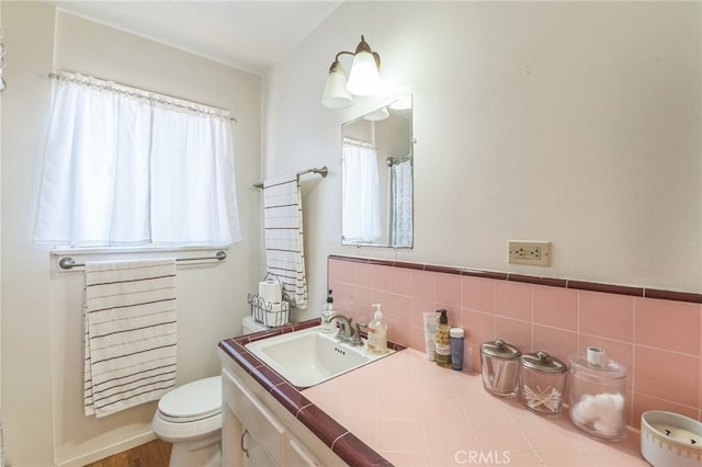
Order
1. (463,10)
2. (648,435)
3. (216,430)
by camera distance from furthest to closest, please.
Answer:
(216,430) → (463,10) → (648,435)

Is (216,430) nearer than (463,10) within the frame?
No

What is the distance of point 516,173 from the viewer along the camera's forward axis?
0.93m

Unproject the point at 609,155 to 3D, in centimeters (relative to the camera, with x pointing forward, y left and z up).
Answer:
(77, -66, 20)

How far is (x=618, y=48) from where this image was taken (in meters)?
0.75

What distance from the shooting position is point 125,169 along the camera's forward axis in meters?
1.72

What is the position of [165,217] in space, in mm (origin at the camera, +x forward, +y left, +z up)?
(1844, 1148, 98)

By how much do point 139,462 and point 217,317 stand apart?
852mm

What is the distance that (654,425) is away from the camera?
0.64 metres

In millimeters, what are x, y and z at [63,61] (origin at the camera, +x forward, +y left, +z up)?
(1578, 1522, 907)

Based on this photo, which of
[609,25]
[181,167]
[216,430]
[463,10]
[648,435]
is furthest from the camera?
[181,167]

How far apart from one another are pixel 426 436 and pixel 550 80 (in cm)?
101

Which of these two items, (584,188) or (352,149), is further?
(352,149)

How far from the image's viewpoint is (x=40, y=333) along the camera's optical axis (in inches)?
59.8

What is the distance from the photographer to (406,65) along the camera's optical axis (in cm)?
124

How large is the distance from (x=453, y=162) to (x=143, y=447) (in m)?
2.33

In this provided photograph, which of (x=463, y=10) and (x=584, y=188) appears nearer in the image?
(x=584, y=188)

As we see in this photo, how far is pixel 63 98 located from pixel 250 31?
3.47ft

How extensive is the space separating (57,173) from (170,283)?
79 centimetres

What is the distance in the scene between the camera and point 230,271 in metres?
2.16

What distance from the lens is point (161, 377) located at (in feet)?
5.95

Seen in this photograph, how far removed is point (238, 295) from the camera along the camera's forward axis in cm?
220

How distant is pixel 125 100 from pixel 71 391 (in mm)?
1645
